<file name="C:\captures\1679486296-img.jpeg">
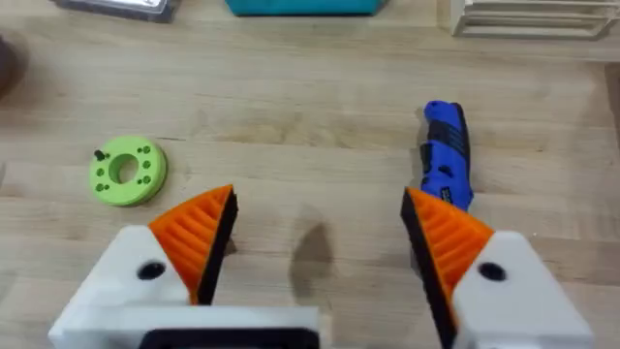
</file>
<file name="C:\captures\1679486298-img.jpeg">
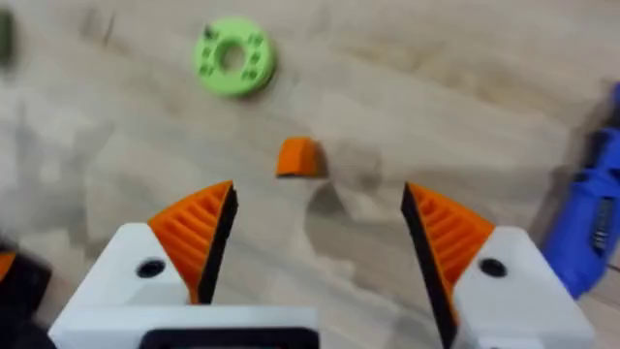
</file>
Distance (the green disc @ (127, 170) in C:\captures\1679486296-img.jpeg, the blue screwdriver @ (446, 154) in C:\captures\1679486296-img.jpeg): 39cm
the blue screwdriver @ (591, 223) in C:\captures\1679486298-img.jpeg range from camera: 30cm
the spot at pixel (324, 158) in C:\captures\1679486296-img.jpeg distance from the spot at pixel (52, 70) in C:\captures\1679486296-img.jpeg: 41cm
